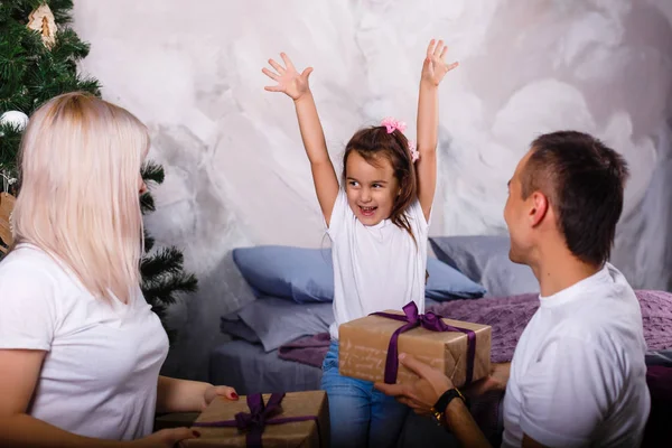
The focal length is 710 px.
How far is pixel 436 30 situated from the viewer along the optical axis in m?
3.81

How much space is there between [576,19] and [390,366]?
334 centimetres

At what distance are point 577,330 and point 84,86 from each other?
208 cm

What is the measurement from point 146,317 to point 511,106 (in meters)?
3.06

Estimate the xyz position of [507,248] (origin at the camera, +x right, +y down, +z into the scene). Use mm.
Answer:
(877, 123, 3621)

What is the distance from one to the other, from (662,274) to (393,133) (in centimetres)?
326

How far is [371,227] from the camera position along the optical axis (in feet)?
6.64

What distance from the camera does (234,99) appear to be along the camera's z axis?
11.1ft

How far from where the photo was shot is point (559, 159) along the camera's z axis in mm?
1193

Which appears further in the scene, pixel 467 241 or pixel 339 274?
pixel 467 241

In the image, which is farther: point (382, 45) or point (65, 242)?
point (382, 45)

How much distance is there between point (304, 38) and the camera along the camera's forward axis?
3.50 metres

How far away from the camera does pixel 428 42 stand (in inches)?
148

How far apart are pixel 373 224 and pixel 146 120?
5.30 feet

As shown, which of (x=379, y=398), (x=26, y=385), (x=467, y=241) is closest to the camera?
(x=26, y=385)

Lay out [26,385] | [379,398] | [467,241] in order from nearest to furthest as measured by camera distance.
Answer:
[26,385], [379,398], [467,241]

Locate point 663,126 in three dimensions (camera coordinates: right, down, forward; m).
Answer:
(2.08, -0.62, 4.51)

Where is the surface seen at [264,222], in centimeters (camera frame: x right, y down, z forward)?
(-35, -1, 349)

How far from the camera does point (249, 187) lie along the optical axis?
343 centimetres

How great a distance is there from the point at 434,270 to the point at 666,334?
1105mm

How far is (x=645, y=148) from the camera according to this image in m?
4.43

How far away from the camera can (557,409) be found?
1101mm

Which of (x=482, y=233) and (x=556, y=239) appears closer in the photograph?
(x=556, y=239)
